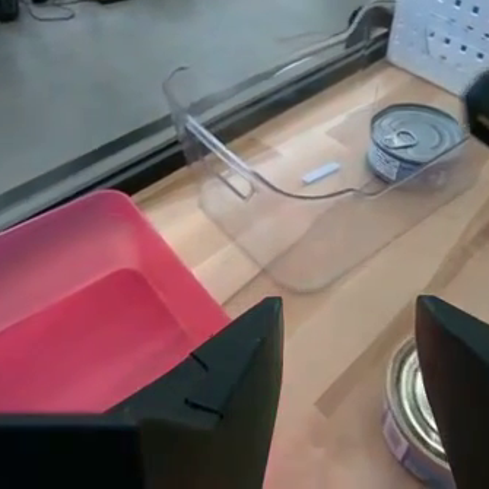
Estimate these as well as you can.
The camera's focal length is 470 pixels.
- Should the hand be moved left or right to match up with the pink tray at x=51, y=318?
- Left
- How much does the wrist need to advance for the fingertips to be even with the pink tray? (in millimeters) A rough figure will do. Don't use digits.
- One hundred seventy-eight millimetres
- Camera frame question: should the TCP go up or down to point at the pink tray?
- Down
